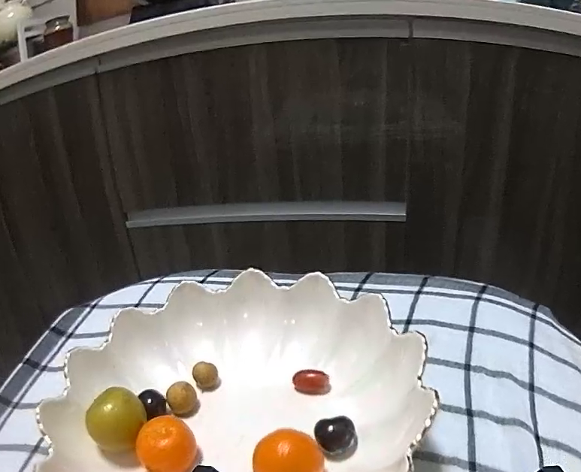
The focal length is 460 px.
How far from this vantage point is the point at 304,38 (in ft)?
2.45

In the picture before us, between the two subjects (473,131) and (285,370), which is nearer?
(285,370)

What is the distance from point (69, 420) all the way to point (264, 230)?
25.30 inches

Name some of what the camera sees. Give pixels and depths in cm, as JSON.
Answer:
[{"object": "green fruit", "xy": [116, 419], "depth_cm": 29.6}]

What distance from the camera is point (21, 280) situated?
109.4cm

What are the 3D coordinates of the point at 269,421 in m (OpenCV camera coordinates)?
(-0.019, 0.140, 0.336)

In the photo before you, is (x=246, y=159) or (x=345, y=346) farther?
(x=246, y=159)

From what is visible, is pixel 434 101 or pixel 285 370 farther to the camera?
pixel 434 101

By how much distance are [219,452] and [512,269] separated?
2.412 feet

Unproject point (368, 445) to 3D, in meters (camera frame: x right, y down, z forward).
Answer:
(0.052, 0.143, 0.292)

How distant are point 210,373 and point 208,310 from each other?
64mm

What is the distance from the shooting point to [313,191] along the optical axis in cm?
86.7

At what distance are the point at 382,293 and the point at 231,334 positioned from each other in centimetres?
16.9

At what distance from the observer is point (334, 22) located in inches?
28.54

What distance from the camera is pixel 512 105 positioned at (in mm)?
717

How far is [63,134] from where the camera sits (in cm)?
90.6

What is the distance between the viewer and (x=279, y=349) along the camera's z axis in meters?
0.40

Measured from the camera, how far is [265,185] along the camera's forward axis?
88.2cm
